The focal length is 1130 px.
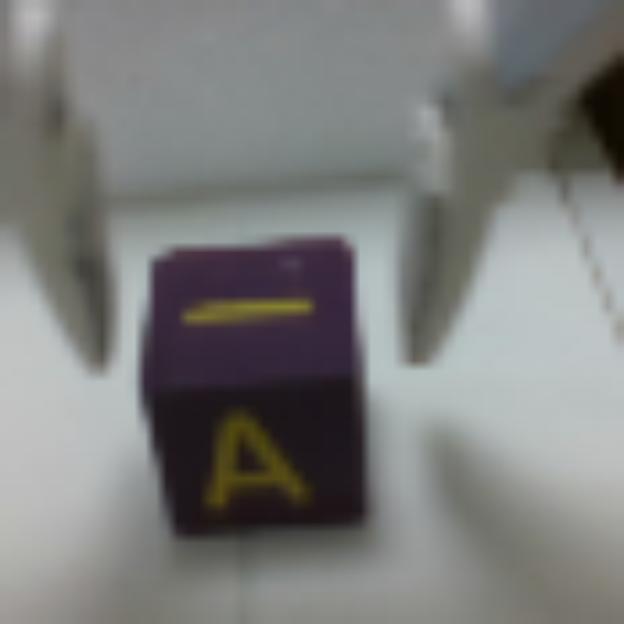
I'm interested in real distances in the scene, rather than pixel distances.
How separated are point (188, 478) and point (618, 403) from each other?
8.1cm

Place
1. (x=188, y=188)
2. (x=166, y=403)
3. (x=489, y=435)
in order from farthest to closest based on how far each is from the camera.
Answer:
1. (x=188, y=188)
2. (x=489, y=435)
3. (x=166, y=403)

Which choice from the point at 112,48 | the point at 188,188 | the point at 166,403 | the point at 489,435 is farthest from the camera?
the point at 188,188

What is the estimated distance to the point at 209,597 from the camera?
7.20 inches

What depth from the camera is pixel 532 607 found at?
17.7 centimetres

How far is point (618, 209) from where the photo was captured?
0.25m

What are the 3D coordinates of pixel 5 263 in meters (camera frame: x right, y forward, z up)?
(-0.069, 0.253, 0.011)

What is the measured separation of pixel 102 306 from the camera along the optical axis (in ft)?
0.64

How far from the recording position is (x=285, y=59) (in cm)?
25.0

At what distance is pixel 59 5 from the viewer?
0.780 ft

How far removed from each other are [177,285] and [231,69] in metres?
0.09

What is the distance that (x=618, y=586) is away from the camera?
0.588 feet

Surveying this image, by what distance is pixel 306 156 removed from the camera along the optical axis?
0.27 meters

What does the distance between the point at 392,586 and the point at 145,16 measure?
132 mm

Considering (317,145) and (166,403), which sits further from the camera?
(317,145)

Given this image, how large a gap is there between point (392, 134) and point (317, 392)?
0.11 m

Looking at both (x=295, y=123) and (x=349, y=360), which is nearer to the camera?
(x=349, y=360)

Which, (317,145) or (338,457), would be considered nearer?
(338,457)

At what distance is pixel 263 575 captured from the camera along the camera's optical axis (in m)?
0.18

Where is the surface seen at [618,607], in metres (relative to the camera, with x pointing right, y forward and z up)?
(0.047, 0.176, -0.045)

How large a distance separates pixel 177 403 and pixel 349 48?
0.11 meters

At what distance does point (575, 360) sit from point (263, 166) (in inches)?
3.57

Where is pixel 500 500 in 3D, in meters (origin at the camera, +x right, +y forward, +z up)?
(0.032, 0.193, -0.032)
